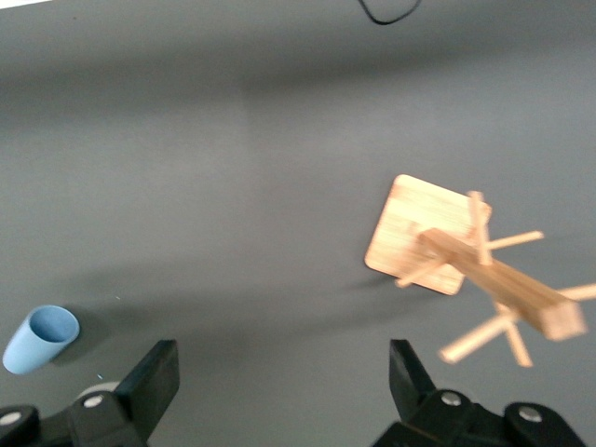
What's the depth of the spot at pixel x=115, y=258 in this frame? Report lengths in cm. Return JSON.

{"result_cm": 62.0}

Tell me how far into the scene the stand seen at x=466, y=265 sits, measured from the camera. Report lengths in cm. Return JSON.

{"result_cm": 40.0}

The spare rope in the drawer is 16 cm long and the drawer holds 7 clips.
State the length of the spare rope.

16 cm

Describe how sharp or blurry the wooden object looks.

It looks slightly soft, without crisp fine detail.

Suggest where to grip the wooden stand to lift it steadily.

around its central post

what is distance of the cup seen at x=40, y=340 to the camera
Report lengths in cm. Return JSON.

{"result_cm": 56.1}

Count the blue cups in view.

one

